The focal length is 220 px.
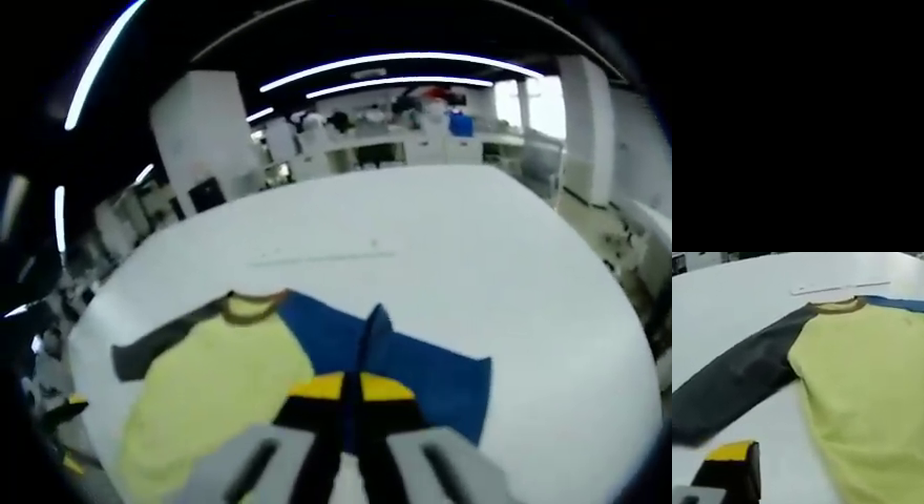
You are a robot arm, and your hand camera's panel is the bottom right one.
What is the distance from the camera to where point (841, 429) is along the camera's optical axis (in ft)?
0.749

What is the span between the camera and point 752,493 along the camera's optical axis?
8.7 cm

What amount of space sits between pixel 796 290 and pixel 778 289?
53mm

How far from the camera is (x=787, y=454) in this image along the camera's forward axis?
8.56 inches

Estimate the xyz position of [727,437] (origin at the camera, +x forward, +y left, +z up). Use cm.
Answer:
(23.9, 8.4, -6.7)

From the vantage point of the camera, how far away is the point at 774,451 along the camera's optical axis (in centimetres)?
22.1

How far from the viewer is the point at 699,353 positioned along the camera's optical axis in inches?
14.66

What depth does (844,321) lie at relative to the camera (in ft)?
1.298

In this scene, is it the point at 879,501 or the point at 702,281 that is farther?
the point at 702,281

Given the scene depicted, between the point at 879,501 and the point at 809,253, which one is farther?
the point at 809,253

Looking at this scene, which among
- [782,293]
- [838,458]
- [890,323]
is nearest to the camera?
[838,458]

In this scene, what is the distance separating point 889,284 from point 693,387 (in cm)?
58.0

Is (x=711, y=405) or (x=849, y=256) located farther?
(x=849, y=256)

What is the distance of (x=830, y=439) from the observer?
0.223 m

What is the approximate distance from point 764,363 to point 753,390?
50 mm

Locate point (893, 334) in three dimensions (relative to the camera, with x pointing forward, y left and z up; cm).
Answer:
(35.1, -16.1, 7.4)

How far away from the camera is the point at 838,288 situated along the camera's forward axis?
0.558m

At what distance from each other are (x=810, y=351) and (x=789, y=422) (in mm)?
125

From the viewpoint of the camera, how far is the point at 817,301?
492 mm

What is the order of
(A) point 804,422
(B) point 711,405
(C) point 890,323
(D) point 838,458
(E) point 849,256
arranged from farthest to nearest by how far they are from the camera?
1. (E) point 849,256
2. (C) point 890,323
3. (B) point 711,405
4. (A) point 804,422
5. (D) point 838,458

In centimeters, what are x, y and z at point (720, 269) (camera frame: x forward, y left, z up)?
(86.4, 38.1, 44.2)

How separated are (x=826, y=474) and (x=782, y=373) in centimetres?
15.1

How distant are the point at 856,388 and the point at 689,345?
32.5cm
